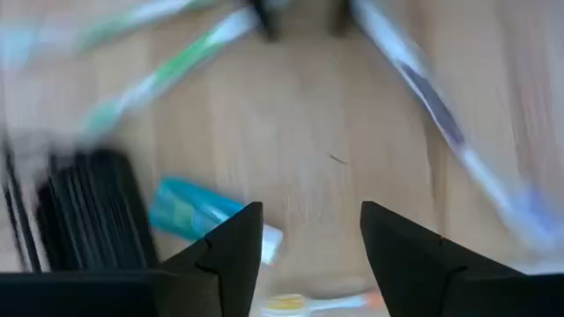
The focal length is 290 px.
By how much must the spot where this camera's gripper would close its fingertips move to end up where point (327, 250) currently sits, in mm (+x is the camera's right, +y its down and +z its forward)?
(17, 38, 73)

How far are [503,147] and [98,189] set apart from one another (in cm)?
26.5

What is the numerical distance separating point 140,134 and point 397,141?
7.12 inches

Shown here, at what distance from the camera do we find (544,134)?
0.161 metres

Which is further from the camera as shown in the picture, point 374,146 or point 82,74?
point 82,74

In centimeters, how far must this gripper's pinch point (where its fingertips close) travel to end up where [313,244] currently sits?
8.3

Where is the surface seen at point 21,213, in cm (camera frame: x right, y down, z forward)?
(-21.4, 4.3, 23.0)

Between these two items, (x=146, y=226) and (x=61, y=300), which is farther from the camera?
(x=146, y=226)

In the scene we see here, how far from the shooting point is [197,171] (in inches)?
7.93

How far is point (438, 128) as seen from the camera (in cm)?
17.2

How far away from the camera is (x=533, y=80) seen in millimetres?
162

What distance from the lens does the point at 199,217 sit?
7.36 inches

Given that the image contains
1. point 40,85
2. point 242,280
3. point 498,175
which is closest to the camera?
point 242,280

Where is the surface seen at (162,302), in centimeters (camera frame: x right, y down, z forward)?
(-1.6, 1.9, 3.8)

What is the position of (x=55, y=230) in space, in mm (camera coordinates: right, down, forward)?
(-169, 51, 209)

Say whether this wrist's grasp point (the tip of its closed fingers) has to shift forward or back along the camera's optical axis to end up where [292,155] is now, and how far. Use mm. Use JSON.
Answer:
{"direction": "forward", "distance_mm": 79}

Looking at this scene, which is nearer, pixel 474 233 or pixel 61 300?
pixel 61 300

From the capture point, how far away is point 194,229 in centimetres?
18.8

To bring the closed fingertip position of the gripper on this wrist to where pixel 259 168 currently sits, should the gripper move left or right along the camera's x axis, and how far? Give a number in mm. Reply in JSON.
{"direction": "left", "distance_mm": 27}

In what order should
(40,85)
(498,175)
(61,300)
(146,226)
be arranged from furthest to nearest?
(40,85) → (146,226) → (498,175) → (61,300)

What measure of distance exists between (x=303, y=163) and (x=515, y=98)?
0.129 metres

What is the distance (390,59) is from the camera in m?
0.177

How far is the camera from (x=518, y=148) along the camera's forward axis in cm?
16.3

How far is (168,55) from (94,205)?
121mm

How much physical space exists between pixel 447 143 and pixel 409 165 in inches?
1.00

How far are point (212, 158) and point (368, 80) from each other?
11.6 cm

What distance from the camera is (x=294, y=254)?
0.186m
